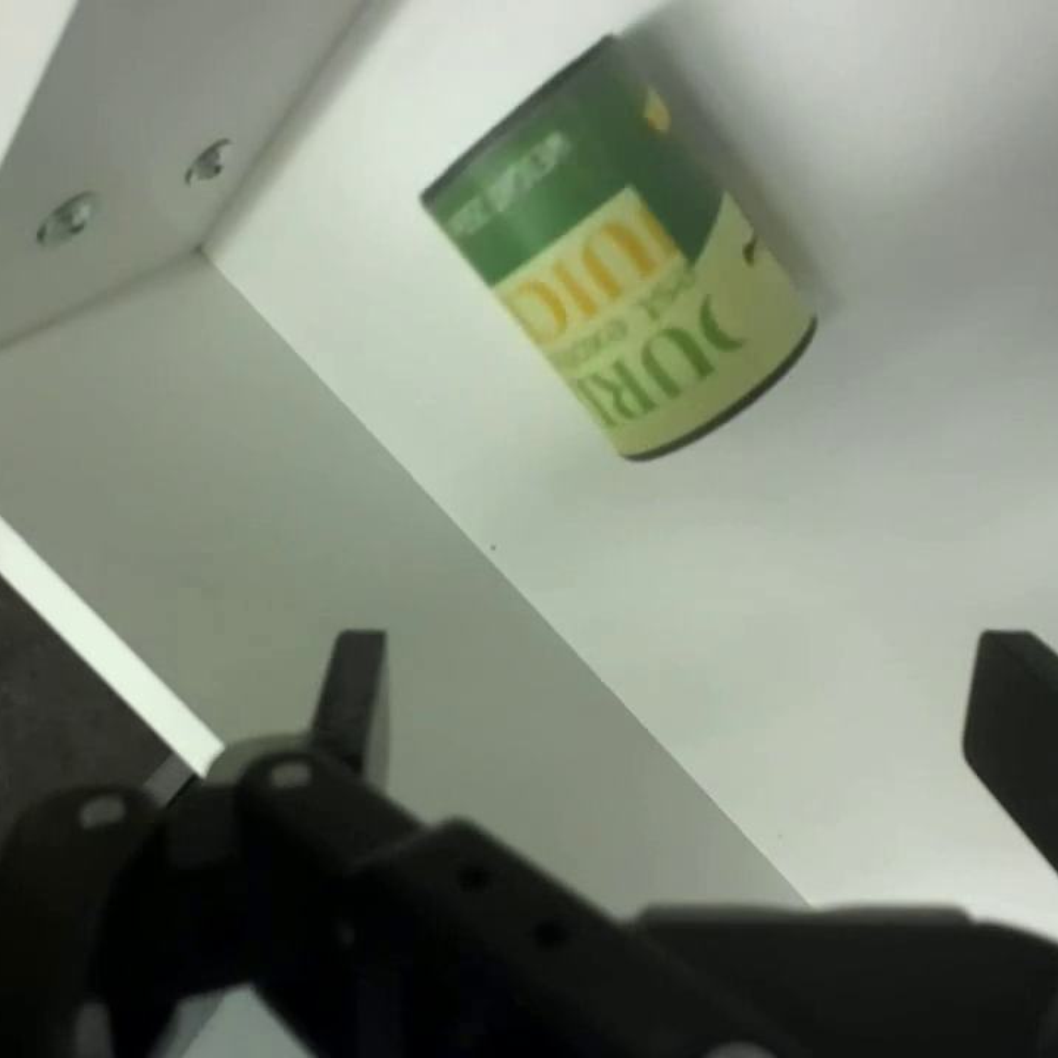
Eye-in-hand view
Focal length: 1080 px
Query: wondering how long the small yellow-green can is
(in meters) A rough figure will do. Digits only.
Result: 0.06
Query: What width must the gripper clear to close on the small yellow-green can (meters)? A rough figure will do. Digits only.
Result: 0.04
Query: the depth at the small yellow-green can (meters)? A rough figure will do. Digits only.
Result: 0.17
